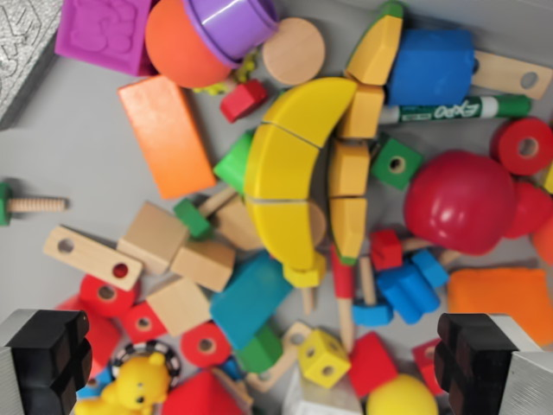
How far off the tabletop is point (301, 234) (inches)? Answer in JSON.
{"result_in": 2.7}
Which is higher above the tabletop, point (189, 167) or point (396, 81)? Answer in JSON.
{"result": "point (396, 81)"}
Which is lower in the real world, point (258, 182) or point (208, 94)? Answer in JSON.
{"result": "point (208, 94)"}
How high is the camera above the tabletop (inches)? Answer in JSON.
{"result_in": 14.1}
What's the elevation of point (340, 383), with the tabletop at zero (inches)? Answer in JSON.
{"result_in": 1.0}
